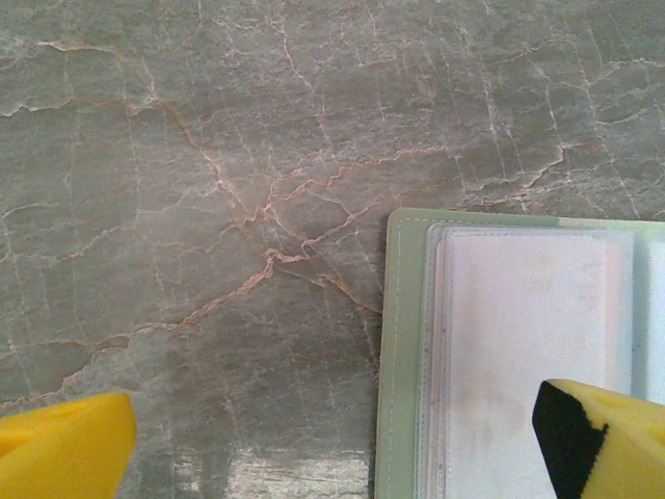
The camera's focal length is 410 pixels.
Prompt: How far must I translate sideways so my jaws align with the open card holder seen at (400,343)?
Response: For the open card holder seen at (400,343): 2.3 cm to the right.

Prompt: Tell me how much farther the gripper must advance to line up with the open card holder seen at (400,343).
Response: Something like 4.1 cm.

